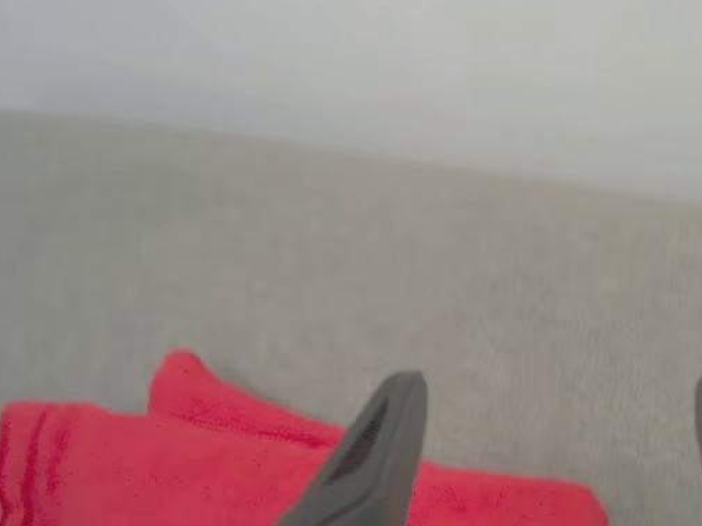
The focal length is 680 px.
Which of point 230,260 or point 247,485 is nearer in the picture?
point 247,485

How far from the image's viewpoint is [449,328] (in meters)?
0.33

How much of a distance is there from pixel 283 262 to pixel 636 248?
0.631ft

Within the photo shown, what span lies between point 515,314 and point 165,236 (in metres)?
0.21

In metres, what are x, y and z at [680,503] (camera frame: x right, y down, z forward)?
(0.123, 0.094, 0.239)

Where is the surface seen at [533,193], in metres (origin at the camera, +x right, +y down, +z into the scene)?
(0.107, -0.042, 0.400)

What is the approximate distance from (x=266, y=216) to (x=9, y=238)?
0.15 meters

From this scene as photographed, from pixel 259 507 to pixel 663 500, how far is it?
148 millimetres

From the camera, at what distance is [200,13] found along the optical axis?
26.14 inches

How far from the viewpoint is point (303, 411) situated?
31.6 centimetres

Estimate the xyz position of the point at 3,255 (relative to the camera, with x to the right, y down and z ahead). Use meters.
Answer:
(-0.193, -0.004, 0.457)

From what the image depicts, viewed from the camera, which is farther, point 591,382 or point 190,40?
point 190,40

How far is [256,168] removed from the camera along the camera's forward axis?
47.8cm

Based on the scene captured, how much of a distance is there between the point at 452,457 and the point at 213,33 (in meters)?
0.51

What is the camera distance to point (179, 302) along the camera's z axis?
38.9cm

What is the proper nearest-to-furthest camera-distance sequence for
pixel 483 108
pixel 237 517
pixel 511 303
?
pixel 237 517 < pixel 511 303 < pixel 483 108

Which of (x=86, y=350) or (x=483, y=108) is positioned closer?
(x=86, y=350)

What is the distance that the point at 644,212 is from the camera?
0.37m

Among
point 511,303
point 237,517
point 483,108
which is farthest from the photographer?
point 483,108

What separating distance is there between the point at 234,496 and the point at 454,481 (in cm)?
7.8

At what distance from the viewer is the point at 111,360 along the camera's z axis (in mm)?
370

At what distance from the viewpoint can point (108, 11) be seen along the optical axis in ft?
2.34

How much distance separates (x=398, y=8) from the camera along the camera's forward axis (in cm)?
56.0
